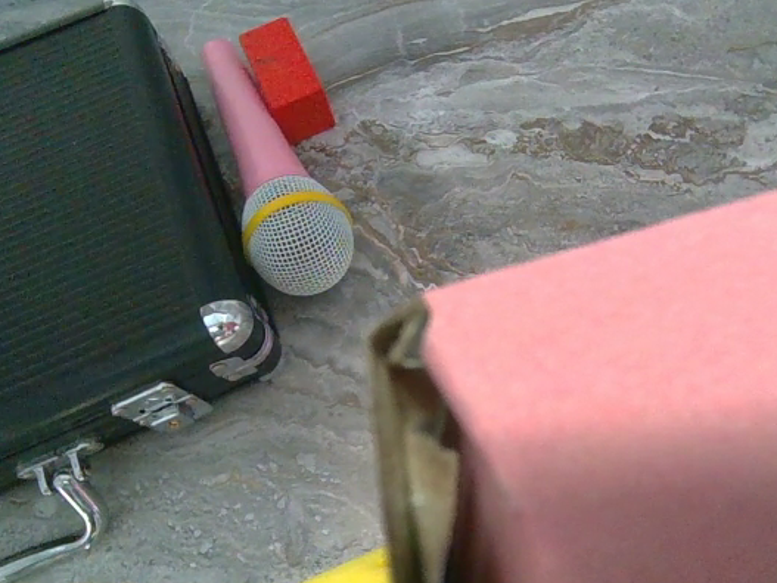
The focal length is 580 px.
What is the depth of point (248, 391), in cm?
28.0
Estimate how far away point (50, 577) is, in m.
0.26
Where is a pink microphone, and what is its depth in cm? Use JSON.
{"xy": [297, 226], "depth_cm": 25.1}
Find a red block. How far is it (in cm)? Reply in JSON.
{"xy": [289, 86], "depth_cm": 30.4}
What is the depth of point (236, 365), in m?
0.24
